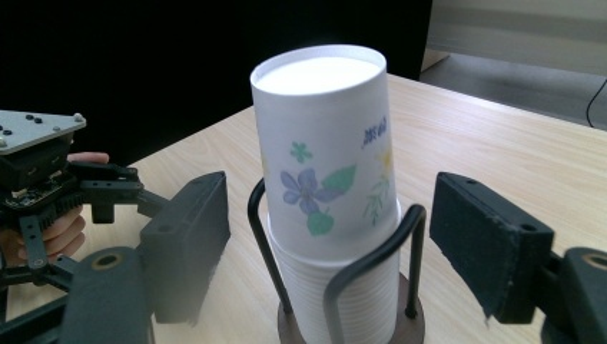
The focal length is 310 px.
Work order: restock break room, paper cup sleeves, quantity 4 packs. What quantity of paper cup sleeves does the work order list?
The work order lists 4 packs of paper cup sleeves.
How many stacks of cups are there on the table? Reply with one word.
One
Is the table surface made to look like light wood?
Yes, it is.
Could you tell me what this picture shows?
A stack of white paper cups with a floral print sits upside down in a dark wire holder on a pale wooden table, with black gripper jaws on both sides and part of a hand and another mechanical device at the left.
Identify whichever of the top cup @ column 325, row 144 and the spot at column 372, row 26 lies farther from the camera.
spot at column 372, row 26
